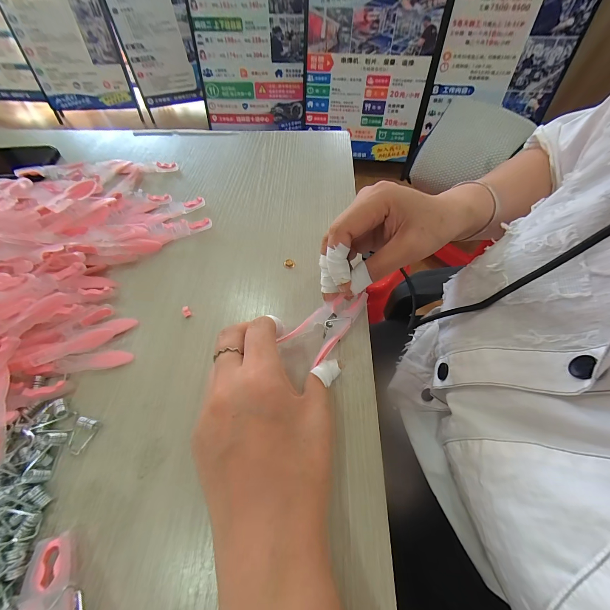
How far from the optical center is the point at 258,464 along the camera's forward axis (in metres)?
0.13

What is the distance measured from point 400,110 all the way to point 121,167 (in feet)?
4.59

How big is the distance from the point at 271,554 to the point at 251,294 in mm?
191

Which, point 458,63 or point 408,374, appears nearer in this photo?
point 408,374

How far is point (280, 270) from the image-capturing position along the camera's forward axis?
0.911 feet

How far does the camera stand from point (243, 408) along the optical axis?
136 millimetres

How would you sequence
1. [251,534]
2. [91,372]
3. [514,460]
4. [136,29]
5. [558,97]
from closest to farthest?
[251,534], [514,460], [91,372], [558,97], [136,29]

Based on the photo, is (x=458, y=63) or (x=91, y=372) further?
(x=458, y=63)

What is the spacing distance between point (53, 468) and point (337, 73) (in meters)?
1.60

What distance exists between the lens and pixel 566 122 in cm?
27.3

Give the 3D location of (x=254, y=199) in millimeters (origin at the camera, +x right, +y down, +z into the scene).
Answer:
(-63, -133, 341)

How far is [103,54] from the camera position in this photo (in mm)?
1751

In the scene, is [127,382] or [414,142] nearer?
[127,382]

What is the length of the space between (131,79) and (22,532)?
259.3 cm

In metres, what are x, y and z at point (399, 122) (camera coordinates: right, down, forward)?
(0.469, -0.908, 1.343)

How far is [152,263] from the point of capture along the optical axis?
281mm

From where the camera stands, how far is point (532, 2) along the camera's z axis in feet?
3.50

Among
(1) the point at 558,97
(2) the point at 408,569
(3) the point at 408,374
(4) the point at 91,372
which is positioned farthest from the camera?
(1) the point at 558,97

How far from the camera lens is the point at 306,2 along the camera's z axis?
1.25m

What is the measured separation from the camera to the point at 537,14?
1.09 m

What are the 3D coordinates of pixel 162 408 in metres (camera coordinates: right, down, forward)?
(-0.107, 0.078, 0.204)

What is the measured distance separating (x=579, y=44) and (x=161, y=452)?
2004mm

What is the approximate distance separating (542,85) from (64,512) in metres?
1.97
